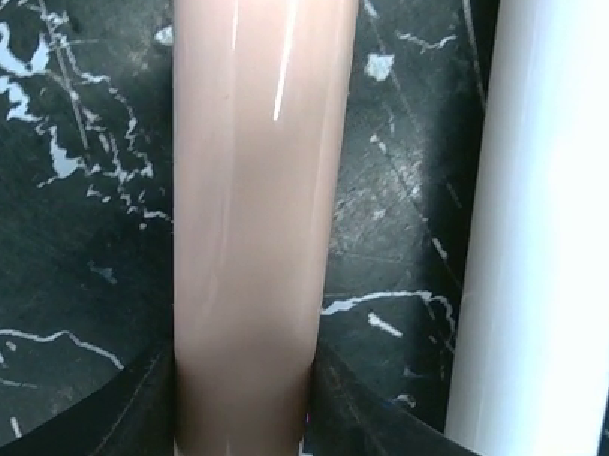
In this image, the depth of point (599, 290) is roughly 13.0cm.
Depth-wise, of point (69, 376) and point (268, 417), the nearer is point (268, 417).
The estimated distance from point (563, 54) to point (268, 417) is 9.2cm.
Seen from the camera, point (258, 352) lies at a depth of 11.6cm.
